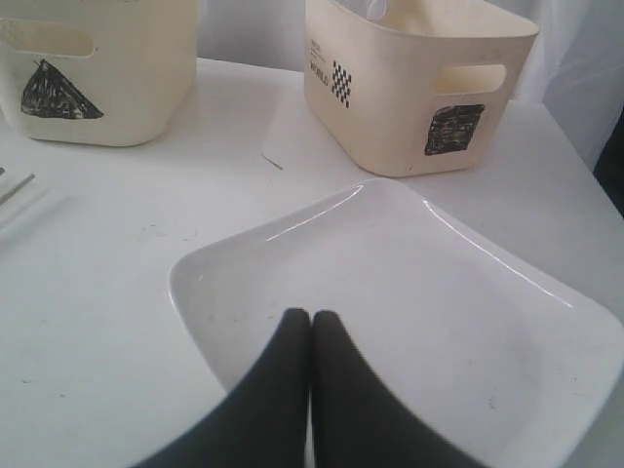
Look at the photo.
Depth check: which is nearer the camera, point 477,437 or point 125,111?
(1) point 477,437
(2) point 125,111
1
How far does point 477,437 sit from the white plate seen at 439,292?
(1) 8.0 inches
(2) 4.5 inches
2
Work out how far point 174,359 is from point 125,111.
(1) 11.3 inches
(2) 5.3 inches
1
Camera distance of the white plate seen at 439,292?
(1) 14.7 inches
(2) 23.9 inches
1
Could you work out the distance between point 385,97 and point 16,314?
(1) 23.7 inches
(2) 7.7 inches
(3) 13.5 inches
3
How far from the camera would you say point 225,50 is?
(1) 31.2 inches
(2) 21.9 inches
1
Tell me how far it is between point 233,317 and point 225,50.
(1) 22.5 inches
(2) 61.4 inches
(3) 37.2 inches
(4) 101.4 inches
1
